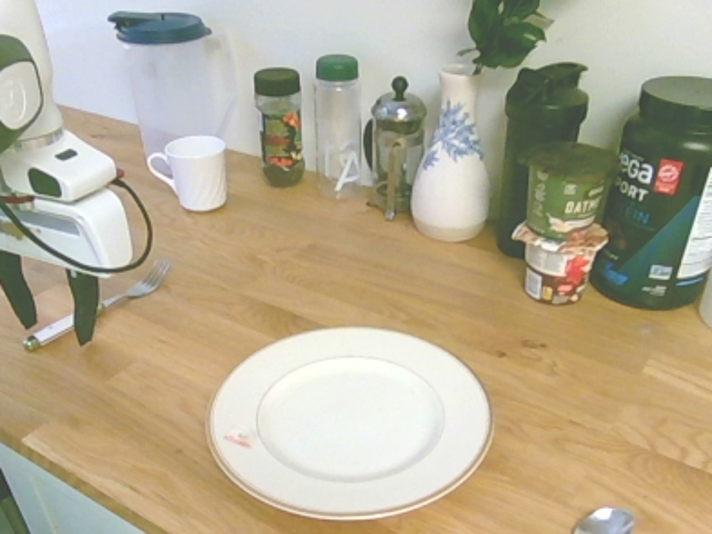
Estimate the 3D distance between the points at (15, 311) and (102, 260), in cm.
17.0
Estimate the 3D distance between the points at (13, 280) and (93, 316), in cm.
9.3
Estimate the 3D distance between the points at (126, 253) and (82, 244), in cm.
3.9
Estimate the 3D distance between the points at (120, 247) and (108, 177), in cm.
6.4
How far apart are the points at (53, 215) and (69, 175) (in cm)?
5.7
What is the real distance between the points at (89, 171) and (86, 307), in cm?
14.5
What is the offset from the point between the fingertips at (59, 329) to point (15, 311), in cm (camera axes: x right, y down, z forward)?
-4.4, -1.9, -0.5
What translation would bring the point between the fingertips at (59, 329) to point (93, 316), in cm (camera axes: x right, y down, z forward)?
4.9, -1.1, -3.2
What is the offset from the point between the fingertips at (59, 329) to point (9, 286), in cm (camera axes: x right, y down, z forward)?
-4.1, -4.3, -2.4
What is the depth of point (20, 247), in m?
0.691
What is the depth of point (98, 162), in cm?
64.1
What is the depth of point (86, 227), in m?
0.635
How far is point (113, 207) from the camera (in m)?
0.653
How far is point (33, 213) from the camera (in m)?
0.663
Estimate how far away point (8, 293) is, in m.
0.748
